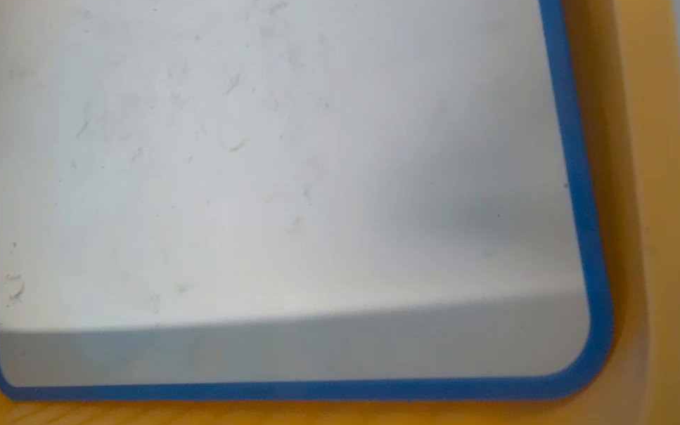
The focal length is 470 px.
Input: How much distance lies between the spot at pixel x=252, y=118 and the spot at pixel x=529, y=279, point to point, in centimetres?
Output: ~11.3 cm.
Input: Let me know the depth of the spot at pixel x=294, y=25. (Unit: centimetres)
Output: ~17.2 cm.
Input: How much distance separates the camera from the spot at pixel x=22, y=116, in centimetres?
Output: ~25.9 cm.
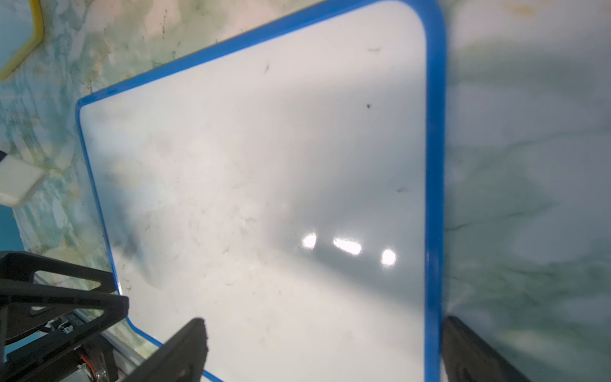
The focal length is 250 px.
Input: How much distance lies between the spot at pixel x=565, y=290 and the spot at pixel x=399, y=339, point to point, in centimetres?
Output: ~5.9 cm.
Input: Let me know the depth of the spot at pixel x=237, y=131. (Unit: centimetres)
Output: ~12.8 cm.
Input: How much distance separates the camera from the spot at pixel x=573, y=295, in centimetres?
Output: ~7.2 cm.
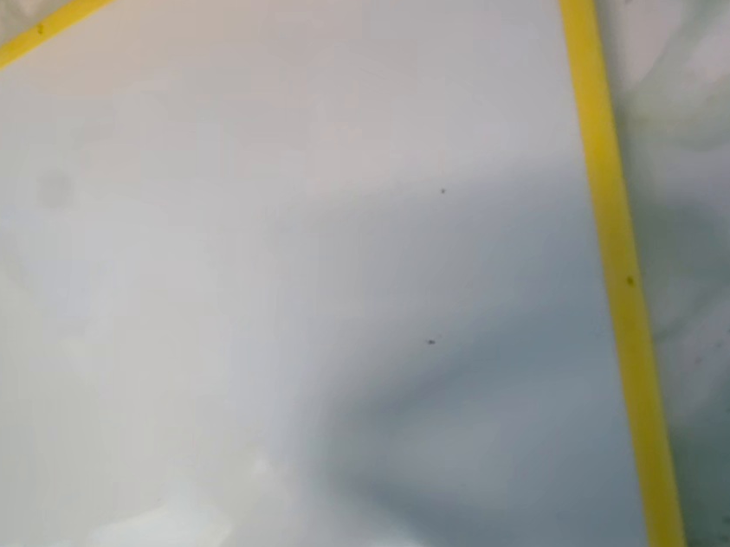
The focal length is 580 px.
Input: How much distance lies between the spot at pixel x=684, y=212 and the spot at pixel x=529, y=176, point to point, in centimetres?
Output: ~2.7 cm.
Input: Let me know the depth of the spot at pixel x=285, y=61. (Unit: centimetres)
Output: ~13.5 cm.
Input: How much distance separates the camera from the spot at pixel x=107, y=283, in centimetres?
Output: ~16.3 cm.
